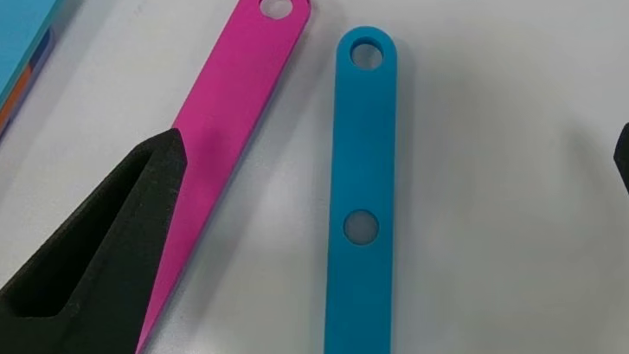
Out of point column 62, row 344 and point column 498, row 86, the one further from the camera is point column 498, row 86.
